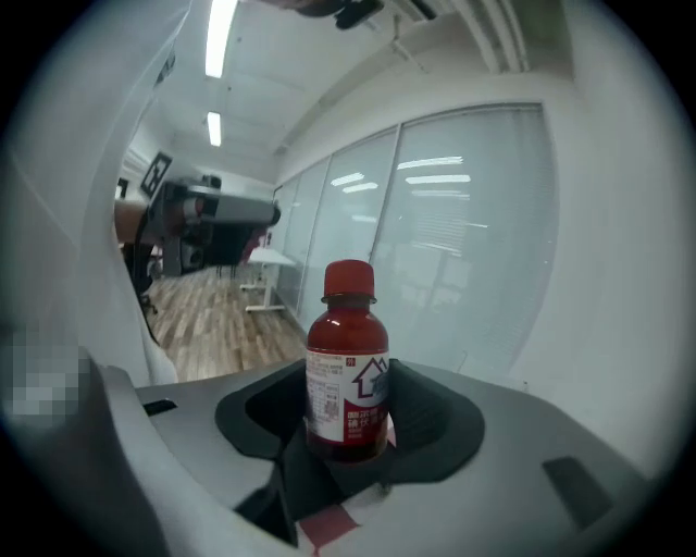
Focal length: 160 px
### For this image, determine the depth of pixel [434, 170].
0.896 meters

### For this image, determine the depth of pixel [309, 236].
2.039 meters

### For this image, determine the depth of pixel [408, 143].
1.030 meters

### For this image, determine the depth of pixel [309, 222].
2.077 meters

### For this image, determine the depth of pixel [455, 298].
0.800 meters

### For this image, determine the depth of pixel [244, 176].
2.976 meters

